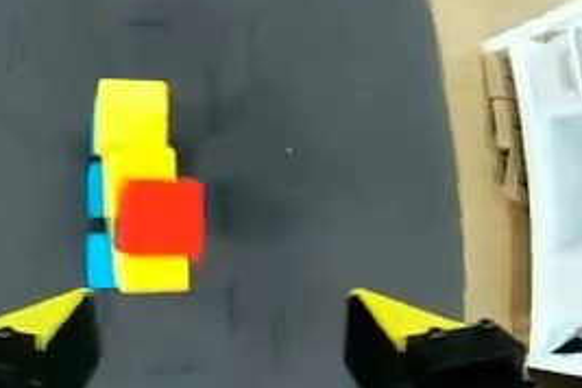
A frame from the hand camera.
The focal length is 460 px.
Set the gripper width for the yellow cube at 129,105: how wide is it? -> About 33 millimetres.
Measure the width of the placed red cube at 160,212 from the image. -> That'd be about 32 millimetres.
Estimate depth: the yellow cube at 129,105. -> It's roughly 199 millimetres from the lens.
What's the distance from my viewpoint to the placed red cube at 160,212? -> 165 millimetres, roughly.
